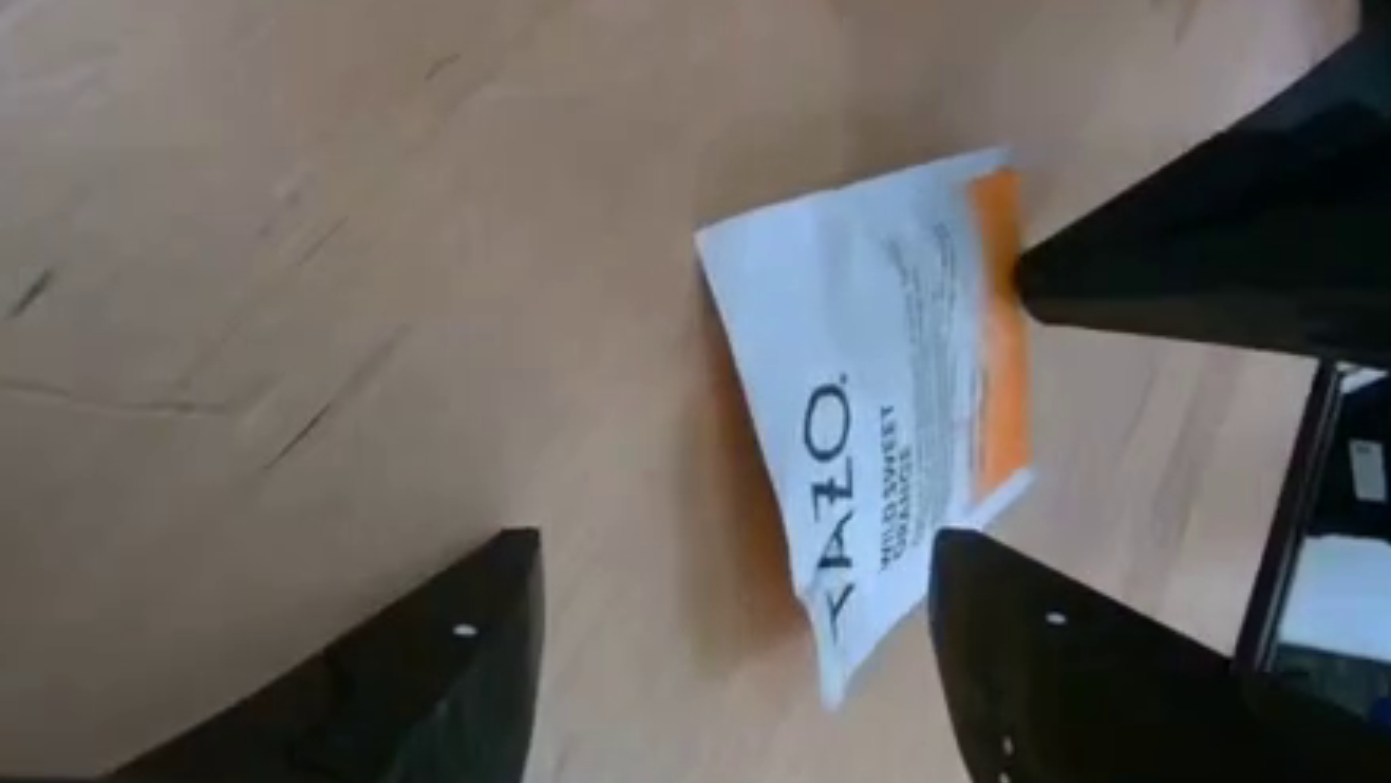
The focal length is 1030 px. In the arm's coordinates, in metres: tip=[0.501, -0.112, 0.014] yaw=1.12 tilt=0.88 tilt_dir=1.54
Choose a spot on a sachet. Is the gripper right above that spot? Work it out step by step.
Sachet: pixel (872, 397)
Where the gripper would land: (631, 557)
Offset right in the image ≈ 0.038 m
Offset up in the image ≈ 0.017 m
Image right, in the arm's axes = (cos(yaw), sin(yaw)) = (cos(1.12), sin(1.12)) = (0.436, 0.900)
Image up, in the arm's axes = (-sin(yaw), cos(yaw)) = (-0.900, 0.436)
Move = offset right · image right + offset up · image up = 0.038 · (0.436, 0.900) + 0.017 · (-0.900, 0.436) = (0.001, 0.042) m
Goal = tip + move = (0.501, -0.112) + (0.001, 0.042) = (0.502, -0.070) m
Distance to move = √(0.001² + 0.042²) = 0.042 m
Lined up (within 0.02 m)? 0.042 ≥ 0.02, so no
